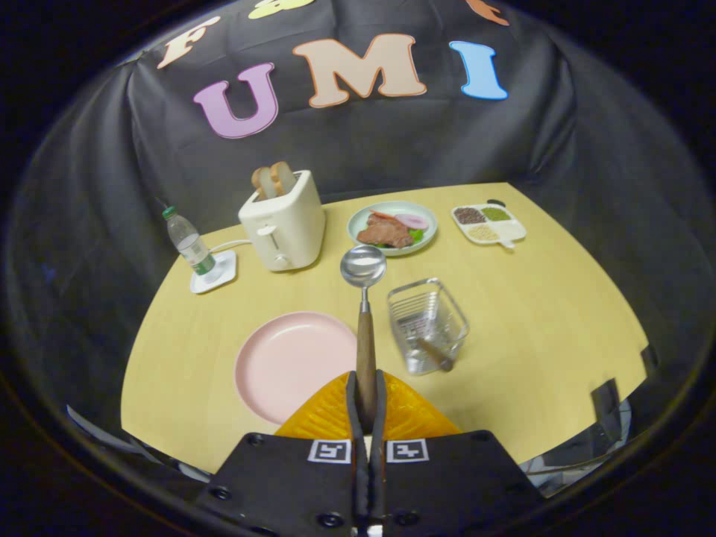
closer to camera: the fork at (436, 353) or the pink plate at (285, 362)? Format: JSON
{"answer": "fork"}
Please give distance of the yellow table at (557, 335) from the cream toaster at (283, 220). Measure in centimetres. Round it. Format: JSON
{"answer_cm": 53}
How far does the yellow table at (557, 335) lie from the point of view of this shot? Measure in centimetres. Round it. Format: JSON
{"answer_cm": 29}
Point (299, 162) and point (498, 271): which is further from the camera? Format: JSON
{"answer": "point (299, 162)"}
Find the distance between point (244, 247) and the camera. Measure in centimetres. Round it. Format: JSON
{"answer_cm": 63}
